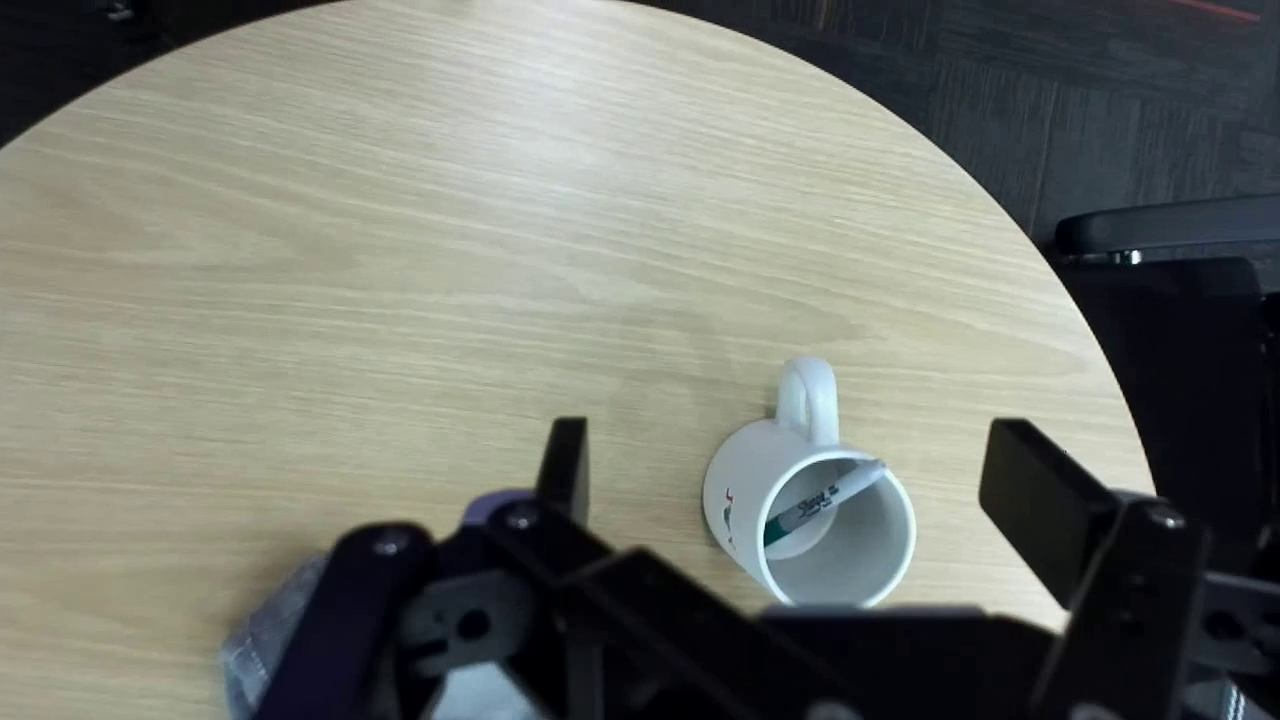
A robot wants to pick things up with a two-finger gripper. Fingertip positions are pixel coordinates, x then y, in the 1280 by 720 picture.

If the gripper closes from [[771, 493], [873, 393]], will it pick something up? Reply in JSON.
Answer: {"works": false, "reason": "finger_hits_object"}

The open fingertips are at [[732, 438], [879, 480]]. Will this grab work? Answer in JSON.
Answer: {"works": true}

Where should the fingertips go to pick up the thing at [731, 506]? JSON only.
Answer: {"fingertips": [[759, 412], [883, 472]]}

